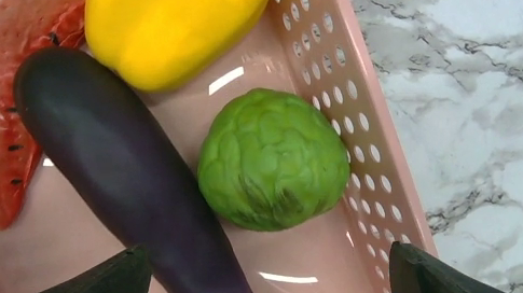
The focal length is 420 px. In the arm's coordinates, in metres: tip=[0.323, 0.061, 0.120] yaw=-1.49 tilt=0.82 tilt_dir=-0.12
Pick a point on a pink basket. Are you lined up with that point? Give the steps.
Pink basket: pixel (317, 275)
Spot straight below the gripper: (254, 235)
Gap right in the picture ≈ 0.044 m
Gap up in the picture ≈ -0.035 m
Picture right, in the arm's axes = (cos(yaw), sin(yaw)) = (cos(-1.49), sin(-1.49)) = (0.081, -0.997)
Picture up, in the arm's axes = (-sin(yaw), cos(yaw)) = (0.997, 0.081)
Move = gap right · picture right + gap up · picture up = 0.044 · (0.081, -0.997) + (-0.035) · (0.997, 0.081) = (-0.031, -0.047) m
Goal = tip + move = (0.323, 0.061) + (-0.031, -0.047) = (0.292, 0.014) m
Length of the move = √((-0.031)² + (-0.047)²) = 0.056 m
Lined up (within 0.02 m)? 0.056 ≥ 0.02, so no
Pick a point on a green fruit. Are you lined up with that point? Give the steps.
Green fruit: pixel (274, 165)
Spot straight below the gripper: (254, 235)
Gap right in the picture ≈ 0.007 m
Gap up in the picture ≈ 0.032 m
Picture right, in the arm's axes = (cos(yaw), sin(yaw)) = (cos(-1.49), sin(-1.49)) = (0.081, -0.997)
Picture up, in the arm's axes = (-sin(yaw), cos(yaw)) = (0.997, 0.081)
Move = gap right · picture right + gap up · picture up = 0.007 · (0.081, -0.997) + 0.032 · (0.997, 0.081) = (0.032, -0.004) m
Goal = tip + move = (0.323, 0.061) + (0.032, -0.004) = (0.355, 0.057) m
Length of the move = √(0.032² + (-0.004)²) = 0.032 m
Lined up (within 0.02 m)? 0.032 ≥ 0.02, so no
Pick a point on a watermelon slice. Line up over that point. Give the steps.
Watermelon slice: pixel (12, 0)
Spot straight below the gripper: (254, 235)
Gap right in the picture ≈ -0.104 m
Gap up in the picture ≈ 0.107 m
Picture right, in the arm's axes = (cos(yaw), sin(yaw)) = (cos(-1.49), sin(-1.49)) = (0.081, -0.997)
Picture up, in the arm's axes = (-sin(yaw), cos(yaw)) = (0.997, 0.081)
Move = gap right · picture right + gap up · picture up = -0.104 · (0.081, -0.997) + 0.107 · (0.997, 0.081) = (0.098, 0.112) m
Goal = tip + move = (0.323, 0.061) + (0.098, 0.112) = (0.421, 0.173) m
Length of the move = √(0.098² + 0.112²) = 0.149 m
Lined up already (within 0.02 m)? 0.149 ≥ 0.02, so no
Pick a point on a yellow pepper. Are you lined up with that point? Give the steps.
Yellow pepper: pixel (170, 2)
Spot straight below the gripper: (254, 235)
Gap right in the picture ≈ -0.034 m
Gap up in the picture ≈ 0.099 m
Picture right, in the arm's axes = (cos(yaw), sin(yaw)) = (cos(-1.49), sin(-1.49)) = (0.081, -0.997)
Picture up, in the arm's axes = (-sin(yaw), cos(yaw)) = (0.997, 0.081)
Move = gap right · picture right + gap up · picture up = -0.034 · (0.081, -0.997) + 0.099 · (0.997, 0.081) = (0.096, 0.042) m
Goal = tip + move = (0.323, 0.061) + (0.096, 0.042) = (0.419, 0.103) m
Length of the move = √(0.096² + 0.042²) = 0.105 m
Lined up (within 0.02 m)? 0.105 ≥ 0.02, so no
